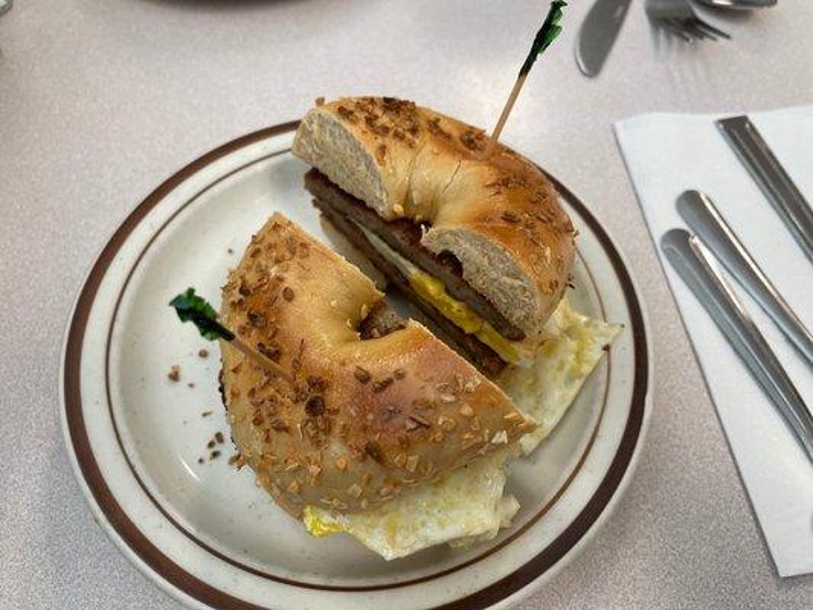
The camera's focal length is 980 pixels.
**Is the onion bagel near (343, 383) more than 0.05 metres in width? Reply YES or NO.**
YES

**Tell me how far it is between the wooden toothpick near (217, 330) and the onion bagel near (343, 383). Answer in m.**
0.067

